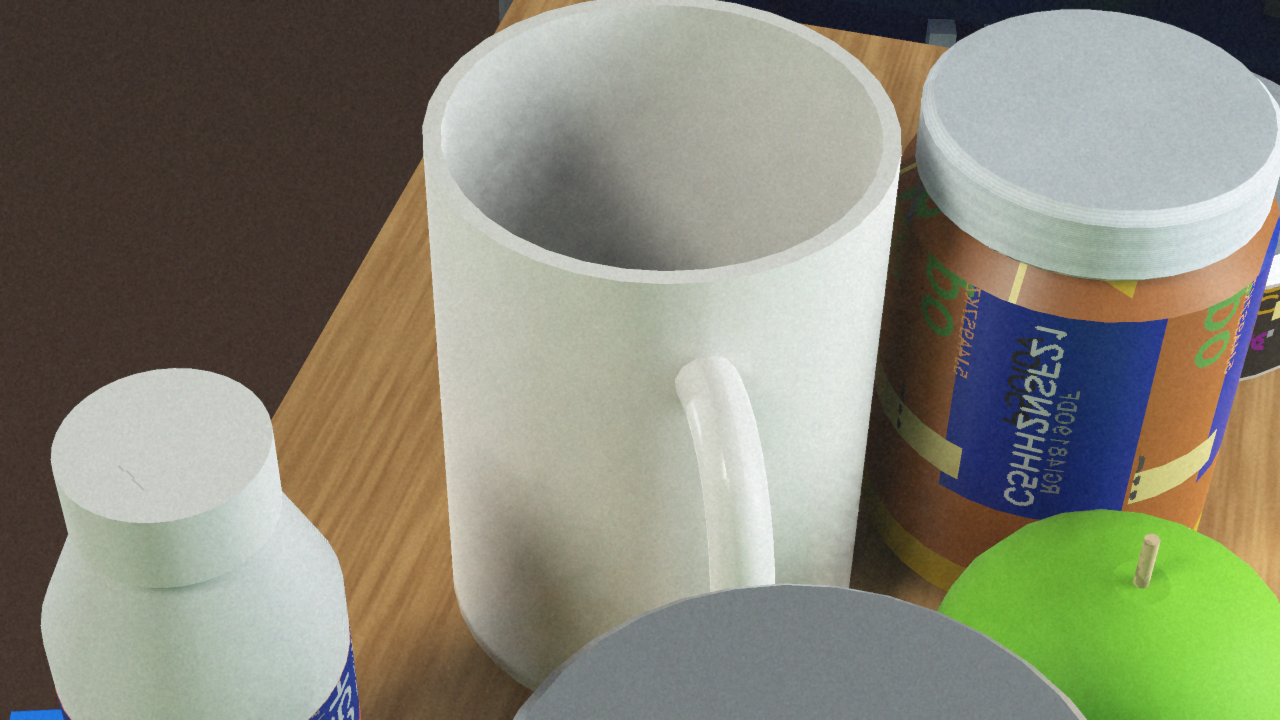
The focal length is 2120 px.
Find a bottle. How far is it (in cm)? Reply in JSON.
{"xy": [189, 564], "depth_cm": 28.7}
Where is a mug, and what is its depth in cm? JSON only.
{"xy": [652, 352], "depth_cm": 32.8}
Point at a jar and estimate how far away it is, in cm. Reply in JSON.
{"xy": [1067, 282], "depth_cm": 35.3}
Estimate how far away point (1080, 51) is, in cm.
37.4
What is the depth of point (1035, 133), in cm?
35.6
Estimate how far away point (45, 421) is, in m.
2.115
